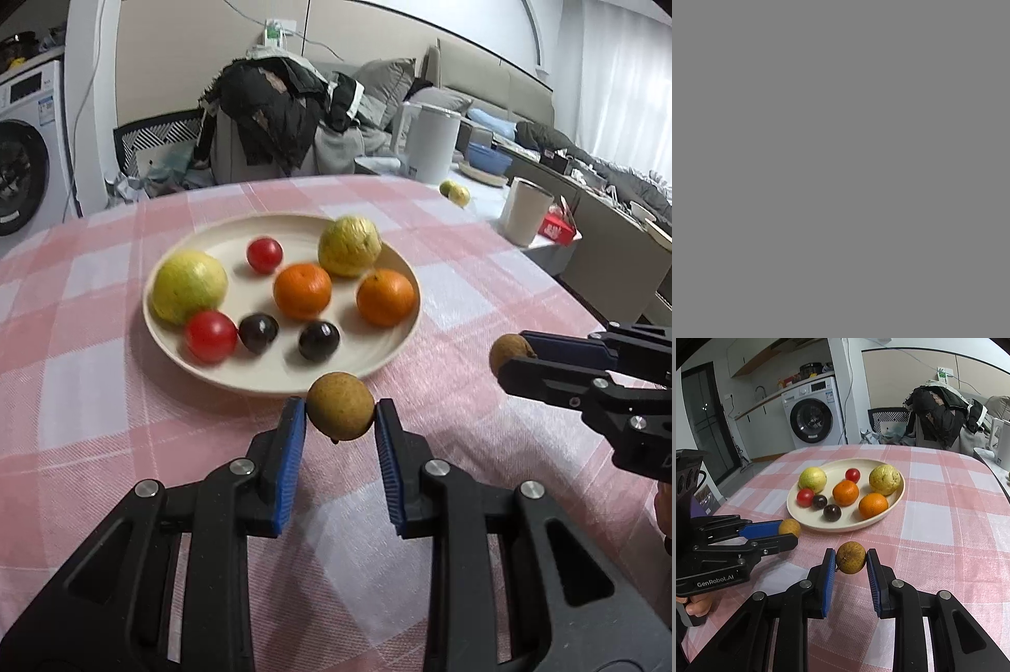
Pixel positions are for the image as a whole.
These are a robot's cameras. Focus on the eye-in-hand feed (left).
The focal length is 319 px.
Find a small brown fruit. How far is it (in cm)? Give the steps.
Position in the image: (341, 406)
Edges: (315, 381), (366, 432)
Apparent size = sqrt((366 - 315)**2 + (432 - 381)**2) = 72 px
True size ~ 2.8 cm
Distance from the camera = focal length * true size / apparent size = 319 * 2.8 / 72 = 12.4 cm
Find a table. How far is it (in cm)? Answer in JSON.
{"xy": [90, 362], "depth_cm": 16.9}
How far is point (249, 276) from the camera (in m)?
0.246
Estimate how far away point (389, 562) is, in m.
0.116
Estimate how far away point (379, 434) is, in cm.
10.7
